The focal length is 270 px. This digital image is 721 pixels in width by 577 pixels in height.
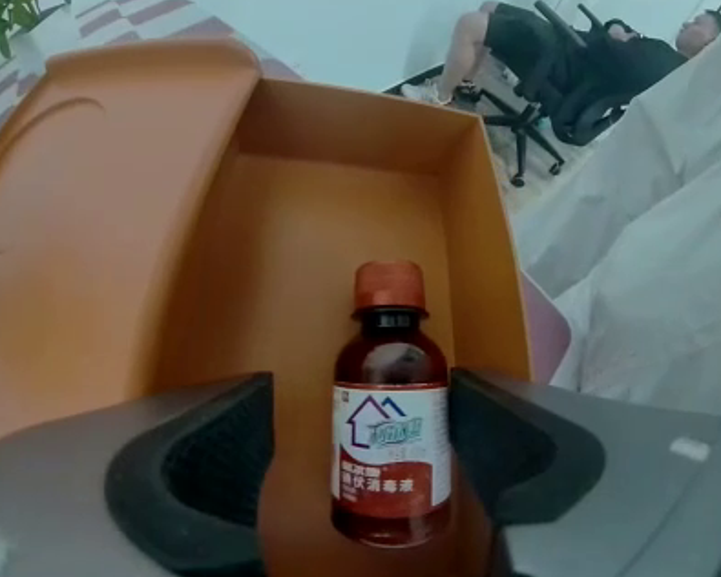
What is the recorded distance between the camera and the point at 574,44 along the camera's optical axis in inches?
19.49

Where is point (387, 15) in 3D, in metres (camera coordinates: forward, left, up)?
(0.636, -0.087, 0.892)

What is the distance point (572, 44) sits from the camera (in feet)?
1.64

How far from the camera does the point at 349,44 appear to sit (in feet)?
2.18

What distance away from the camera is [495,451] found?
6.9 centimetres

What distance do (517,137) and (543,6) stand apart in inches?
22.34

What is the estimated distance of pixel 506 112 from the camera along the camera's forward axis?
3.210ft

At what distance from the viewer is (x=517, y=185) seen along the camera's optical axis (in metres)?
1.02

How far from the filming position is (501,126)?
107.2cm

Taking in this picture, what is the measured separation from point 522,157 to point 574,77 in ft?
1.38

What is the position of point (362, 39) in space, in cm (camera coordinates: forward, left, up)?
(67.4, -0.1, 80.5)

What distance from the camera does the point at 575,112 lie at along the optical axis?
2.178 feet

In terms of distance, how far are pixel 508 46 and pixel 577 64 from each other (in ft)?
0.79

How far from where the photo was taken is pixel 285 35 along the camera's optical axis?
1.716 ft

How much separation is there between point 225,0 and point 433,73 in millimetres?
983

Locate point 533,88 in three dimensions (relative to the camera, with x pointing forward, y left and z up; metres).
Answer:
(0.671, -0.588, 0.648)
